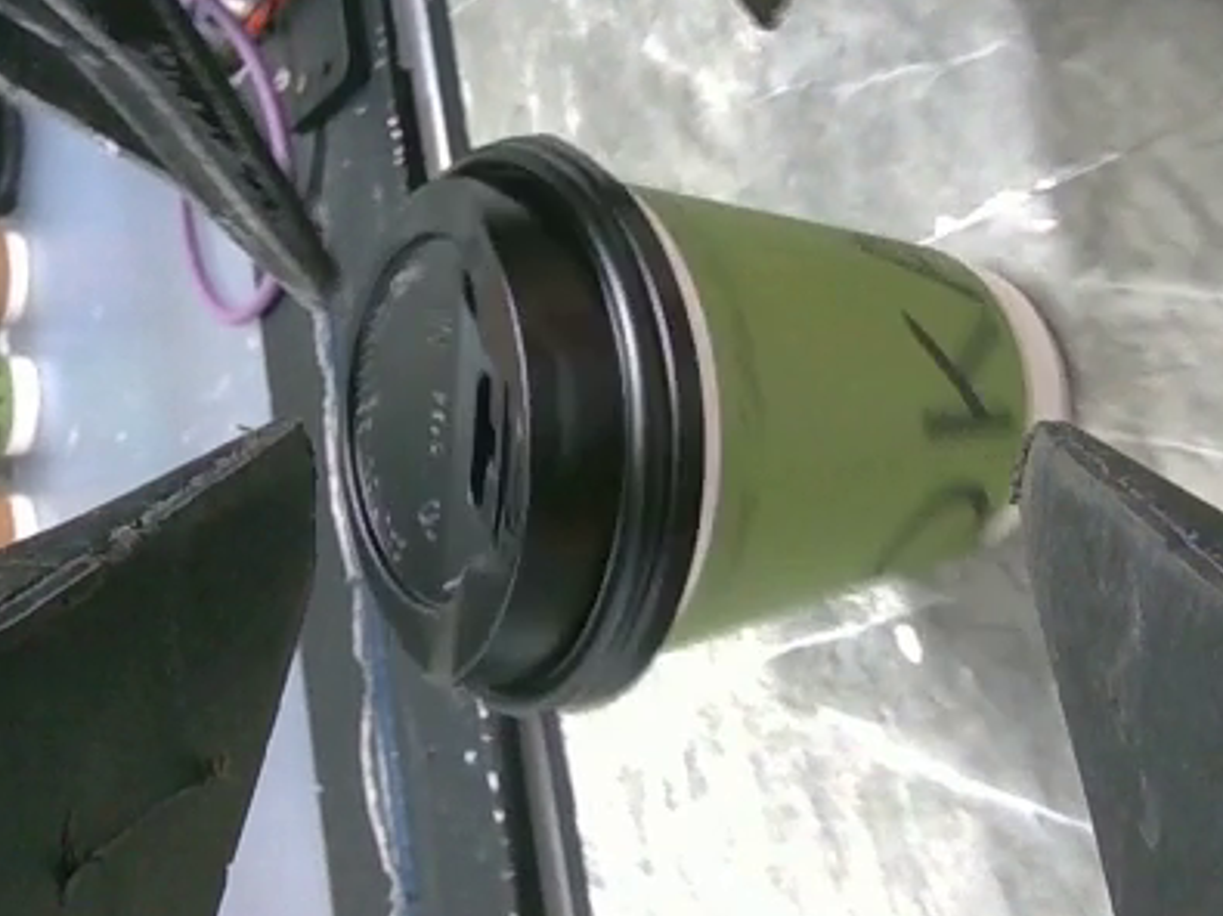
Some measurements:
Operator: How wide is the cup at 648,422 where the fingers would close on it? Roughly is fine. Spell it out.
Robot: eight centimetres
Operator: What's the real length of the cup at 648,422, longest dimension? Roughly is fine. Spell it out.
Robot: twelve centimetres
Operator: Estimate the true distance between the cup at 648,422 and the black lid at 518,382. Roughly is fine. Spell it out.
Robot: two centimetres
